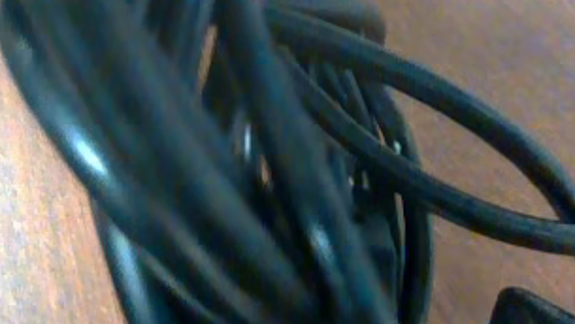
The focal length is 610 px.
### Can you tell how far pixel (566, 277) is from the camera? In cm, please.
24.3 centimetres from the camera.

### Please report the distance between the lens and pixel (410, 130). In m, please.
Estimated at 0.272 metres.

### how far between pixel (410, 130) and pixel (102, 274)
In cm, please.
Just about 14.0 centimetres.

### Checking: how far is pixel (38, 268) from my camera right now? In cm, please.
21.8 centimetres.

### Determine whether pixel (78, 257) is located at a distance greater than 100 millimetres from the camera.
Yes

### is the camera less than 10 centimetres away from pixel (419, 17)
No

